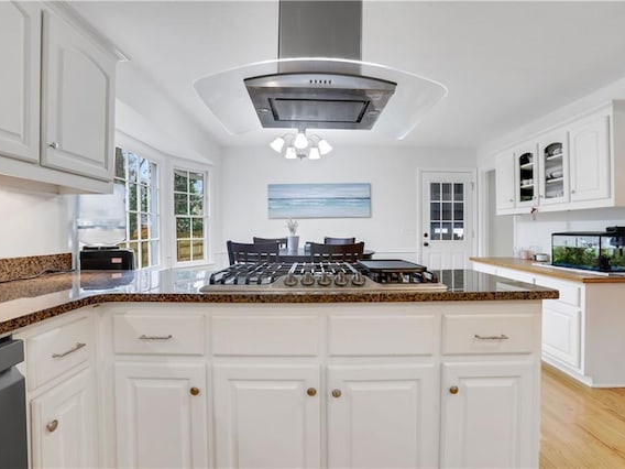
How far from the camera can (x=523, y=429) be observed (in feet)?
4.34

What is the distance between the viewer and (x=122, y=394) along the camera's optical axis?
1.34 meters

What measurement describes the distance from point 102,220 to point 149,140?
1.33m

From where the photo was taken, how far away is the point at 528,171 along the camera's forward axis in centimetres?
362

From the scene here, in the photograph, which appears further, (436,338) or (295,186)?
(295,186)

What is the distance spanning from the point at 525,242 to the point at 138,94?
4270mm

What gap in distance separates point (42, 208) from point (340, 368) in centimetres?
183

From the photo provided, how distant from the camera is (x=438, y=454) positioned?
1.32m

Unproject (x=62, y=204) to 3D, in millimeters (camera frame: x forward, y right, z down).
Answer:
(2077, -1475, -179)

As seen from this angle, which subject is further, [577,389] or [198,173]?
[198,173]

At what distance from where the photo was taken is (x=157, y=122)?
302 cm

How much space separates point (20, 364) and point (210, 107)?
117 centimetres

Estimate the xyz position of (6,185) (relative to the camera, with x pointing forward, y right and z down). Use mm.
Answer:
(1719, -1490, -238)

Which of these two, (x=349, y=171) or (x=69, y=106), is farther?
(x=349, y=171)

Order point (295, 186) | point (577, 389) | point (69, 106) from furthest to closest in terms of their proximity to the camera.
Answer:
point (295, 186), point (577, 389), point (69, 106)

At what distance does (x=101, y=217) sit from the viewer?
2.50 m

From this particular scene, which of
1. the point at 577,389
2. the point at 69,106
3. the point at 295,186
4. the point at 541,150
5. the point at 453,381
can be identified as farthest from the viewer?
the point at 295,186

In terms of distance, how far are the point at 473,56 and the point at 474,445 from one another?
2.41m

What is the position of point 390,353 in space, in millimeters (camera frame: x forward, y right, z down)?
(1313, 294, 452)

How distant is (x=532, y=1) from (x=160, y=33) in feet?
7.00

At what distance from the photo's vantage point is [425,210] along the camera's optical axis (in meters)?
5.20

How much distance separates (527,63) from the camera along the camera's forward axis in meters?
2.53

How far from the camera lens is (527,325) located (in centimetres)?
132
